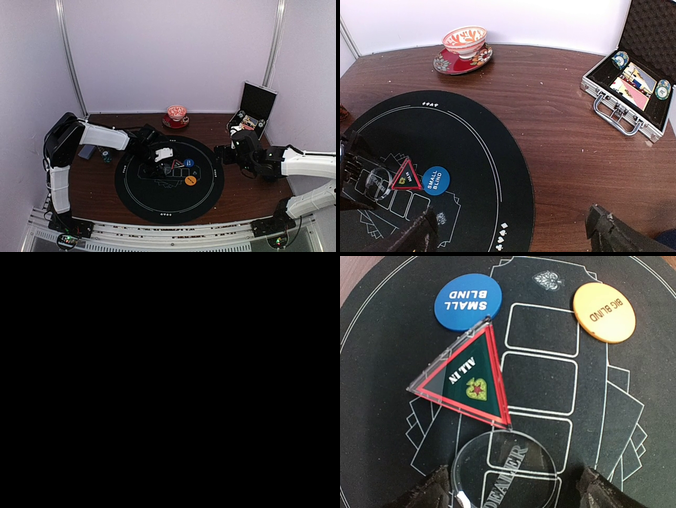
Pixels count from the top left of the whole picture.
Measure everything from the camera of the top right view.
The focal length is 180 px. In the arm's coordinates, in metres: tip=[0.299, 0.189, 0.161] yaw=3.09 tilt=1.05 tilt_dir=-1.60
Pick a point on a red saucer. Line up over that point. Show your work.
Red saucer: at (447, 63)
Spot straight below the gripper: (517, 230)
Error right in the image ≈ -0.168 m
Error up in the image ≈ 0.370 m
Image right, in the arm's axes = (cos(yaw), sin(yaw)) = (cos(3.09), sin(3.09)) = (-0.999, 0.052)
Image up, in the arm's axes = (-sin(yaw), cos(yaw)) = (-0.052, -0.999)
Move = error right * image right + error up * image up = -0.168 * (-0.999, 0.052) + 0.370 * (-0.052, -0.999) = (0.149, -0.378) m
New position = tip + move = (0.299, 0.189) + (0.149, -0.378) = (0.448, -0.189) m
Distance to move = sqrt(0.149^2 + (-0.378)^2) = 0.406 m
Already lined up (within 0.02 m)? 0.406 >= 0.02, so no
